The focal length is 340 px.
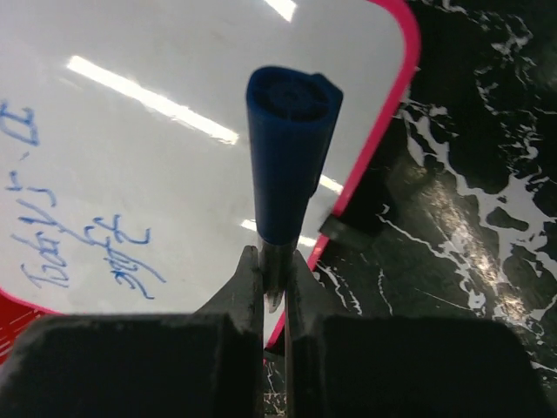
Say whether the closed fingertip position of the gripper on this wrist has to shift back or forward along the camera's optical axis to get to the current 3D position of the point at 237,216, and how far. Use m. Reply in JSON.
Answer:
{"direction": "forward", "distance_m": 0.062}

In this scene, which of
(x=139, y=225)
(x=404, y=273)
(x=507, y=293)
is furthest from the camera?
(x=139, y=225)

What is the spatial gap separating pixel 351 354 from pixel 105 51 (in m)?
0.183

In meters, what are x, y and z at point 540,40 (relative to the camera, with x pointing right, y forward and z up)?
(0.103, 0.134, 0.069)

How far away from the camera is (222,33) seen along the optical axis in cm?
14.7

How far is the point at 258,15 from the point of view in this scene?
5.49 inches

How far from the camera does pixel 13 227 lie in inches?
10.52

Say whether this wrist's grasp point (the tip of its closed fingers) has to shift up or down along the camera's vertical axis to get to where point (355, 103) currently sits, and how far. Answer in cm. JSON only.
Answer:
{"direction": "up", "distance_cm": 6.9}

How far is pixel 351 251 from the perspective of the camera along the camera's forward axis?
23.6 centimetres

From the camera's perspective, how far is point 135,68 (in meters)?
0.164

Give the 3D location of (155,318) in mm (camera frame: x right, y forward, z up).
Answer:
(-13, 34, -11)

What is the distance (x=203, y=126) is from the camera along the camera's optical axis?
177 mm

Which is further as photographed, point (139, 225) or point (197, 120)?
point (139, 225)

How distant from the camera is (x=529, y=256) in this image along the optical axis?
163mm

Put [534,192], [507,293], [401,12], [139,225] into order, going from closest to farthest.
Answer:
[401,12] < [534,192] < [507,293] < [139,225]

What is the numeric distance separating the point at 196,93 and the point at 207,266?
12.8 cm

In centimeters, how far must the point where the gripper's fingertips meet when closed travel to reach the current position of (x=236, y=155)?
6.5

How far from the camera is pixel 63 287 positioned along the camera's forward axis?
311 millimetres

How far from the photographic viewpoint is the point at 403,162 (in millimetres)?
189

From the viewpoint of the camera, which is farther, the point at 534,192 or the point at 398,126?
the point at 398,126

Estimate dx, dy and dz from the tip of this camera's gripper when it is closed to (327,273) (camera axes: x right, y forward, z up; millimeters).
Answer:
(36, 109, -26)

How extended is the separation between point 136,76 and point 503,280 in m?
0.213

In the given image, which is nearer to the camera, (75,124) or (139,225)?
(75,124)

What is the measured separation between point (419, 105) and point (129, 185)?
0.574 ft

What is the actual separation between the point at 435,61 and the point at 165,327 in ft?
0.572

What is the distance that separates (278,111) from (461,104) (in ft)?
0.484

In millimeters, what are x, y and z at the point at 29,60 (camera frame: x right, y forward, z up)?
(-130, 173, 78)
